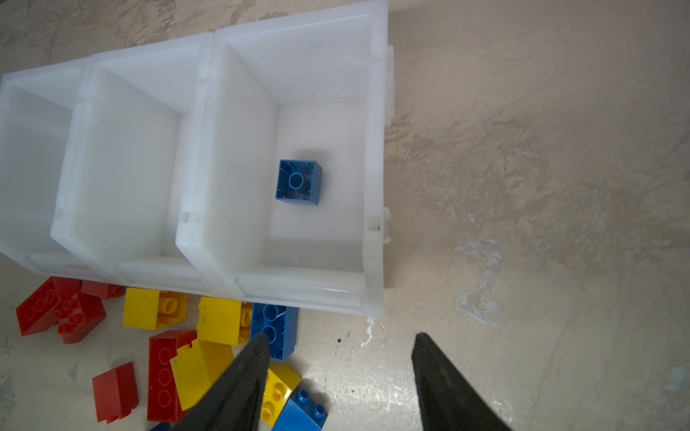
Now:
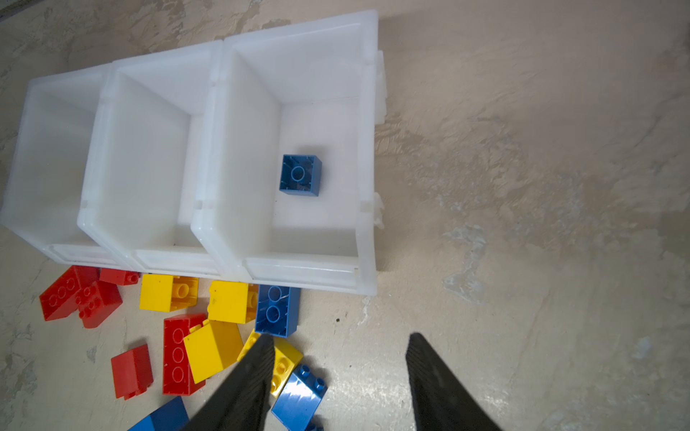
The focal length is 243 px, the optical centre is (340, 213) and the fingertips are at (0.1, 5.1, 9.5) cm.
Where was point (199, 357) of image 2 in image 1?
[187, 381]
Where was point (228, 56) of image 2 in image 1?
[218, 50]
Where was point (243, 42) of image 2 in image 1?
[236, 34]
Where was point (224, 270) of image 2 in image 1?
[214, 287]
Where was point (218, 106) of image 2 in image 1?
[207, 106]
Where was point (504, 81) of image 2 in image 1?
[522, 82]
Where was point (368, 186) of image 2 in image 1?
[378, 199]
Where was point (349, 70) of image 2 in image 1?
[352, 67]
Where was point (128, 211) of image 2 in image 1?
[109, 220]
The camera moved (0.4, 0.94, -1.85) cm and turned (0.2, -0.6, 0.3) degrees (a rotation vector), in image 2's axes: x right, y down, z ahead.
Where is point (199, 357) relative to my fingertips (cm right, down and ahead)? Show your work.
Same point in image 1: (187, 381)
Lens distortion: small
With the camera's turn undone = (187, 381) rotated by (-0.2, 0.6, -0.3) degrees = (191, 382)
Parallax in y = 382 - 357 = 25 px
Pixels from centre = 382 - 213 = 169 px
Depth = (focal length * move down - pixels from centre * move ahead) / parallax = (243 * 0.94 - 169 * (-1.85)) / 25 = (228.42 - (-312.65)) / 25 = 541.07 / 25 = 21.6 cm
Right of the camera ≈ -12.6 cm
Down from the camera ≈ 11.9 cm
From the fingertips = (right, down, depth) - fingertips = (-12.6, 11.9, 21.6) - (0.1, 5.1, 9.5) = (-12.7, 6.8, 12.1) cm
Between the fingers? no
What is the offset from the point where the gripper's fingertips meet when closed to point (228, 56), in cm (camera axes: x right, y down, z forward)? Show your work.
Same point in image 1: (218, 50)
Lens distortion: small
With the camera's turn undone = (218, 50) rotated by (-0.2, 0.6, -0.3) degrees = (221, 53)
Parallax in x = 221 - 228 = -7 px, too small to triangulate
Depth ≈ 18.9 cm
Right of the camera ≈ -8.8 cm
Down from the camera ≈ -11.5 cm
From the fingertips = (right, down, depth) - fingertips = (-8.8, -11.5, 18.9) - (0.1, 5.1, 9.5) = (-8.9, -16.6, 9.4) cm
Between the fingers? no
